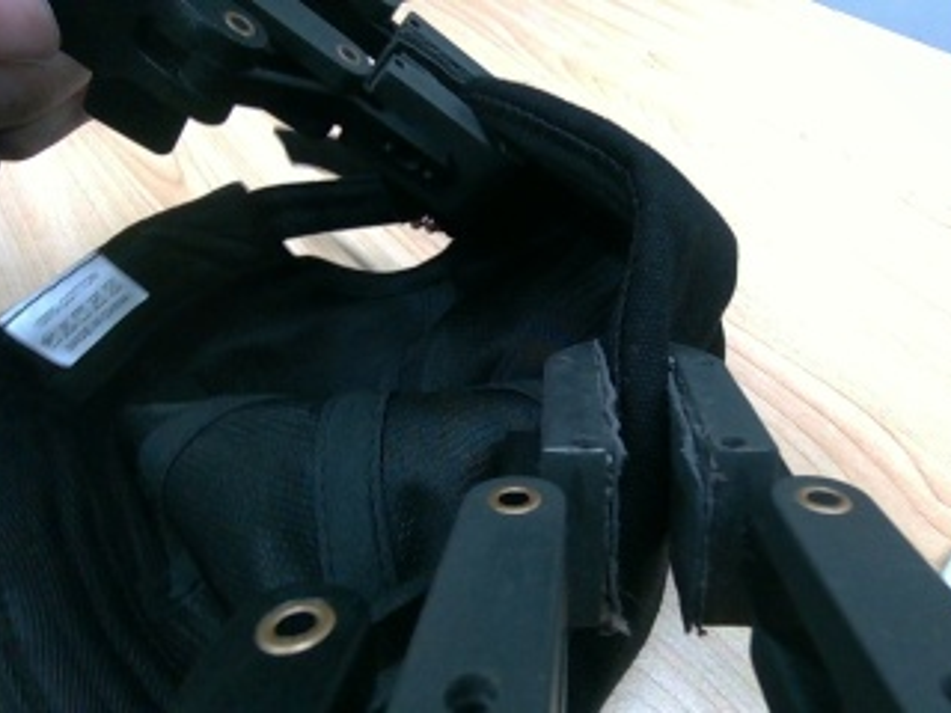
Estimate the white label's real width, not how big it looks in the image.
1.8 centimeters
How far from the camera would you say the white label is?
18.6 centimeters
